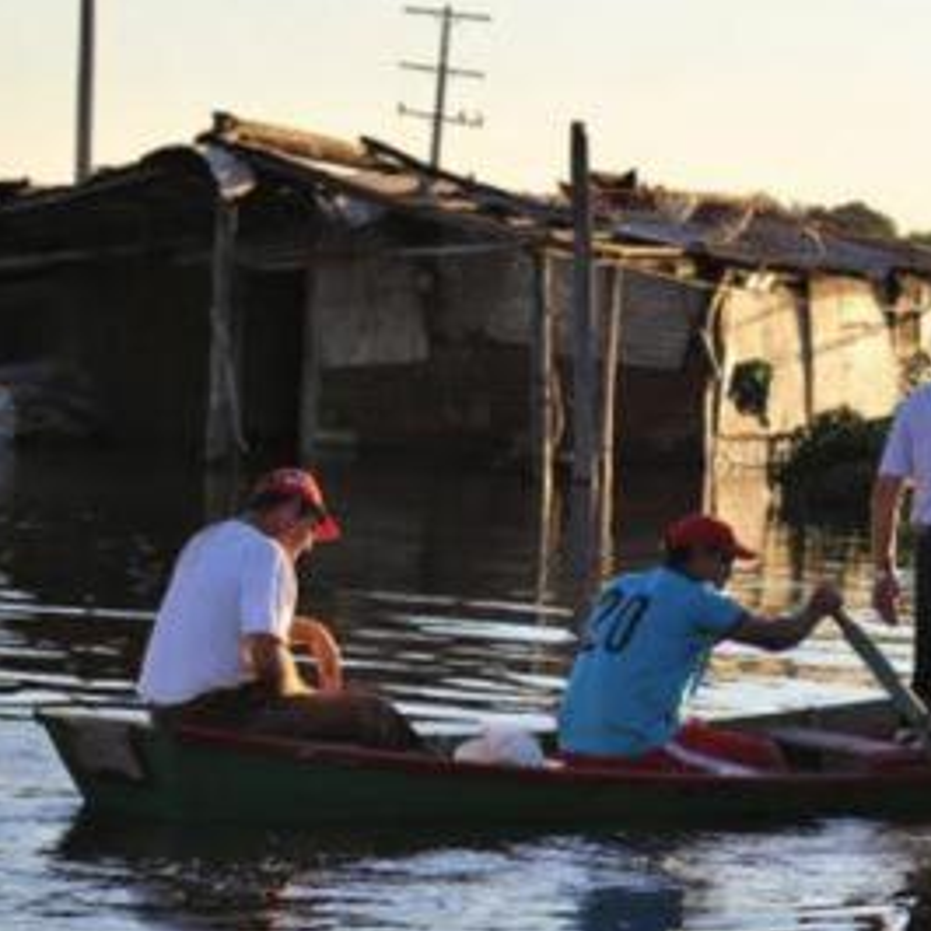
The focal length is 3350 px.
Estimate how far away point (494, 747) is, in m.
12.484
